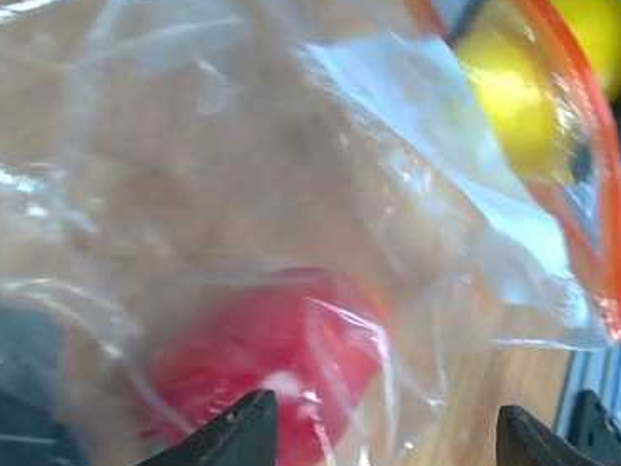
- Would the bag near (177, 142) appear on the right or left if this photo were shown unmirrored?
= left
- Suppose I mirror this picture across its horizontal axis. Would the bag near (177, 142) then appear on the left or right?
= left
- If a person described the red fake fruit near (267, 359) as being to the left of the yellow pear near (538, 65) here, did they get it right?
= yes
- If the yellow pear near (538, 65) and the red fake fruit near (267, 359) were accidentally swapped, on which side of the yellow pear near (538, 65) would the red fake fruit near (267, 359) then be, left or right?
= right
